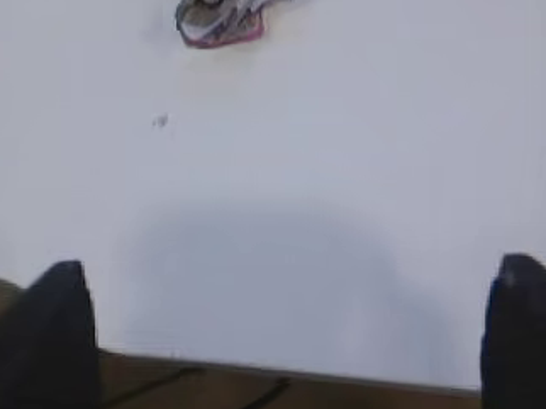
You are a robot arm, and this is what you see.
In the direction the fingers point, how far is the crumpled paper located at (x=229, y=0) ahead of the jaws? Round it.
10 inches

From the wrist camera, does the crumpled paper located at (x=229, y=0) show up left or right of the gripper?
left

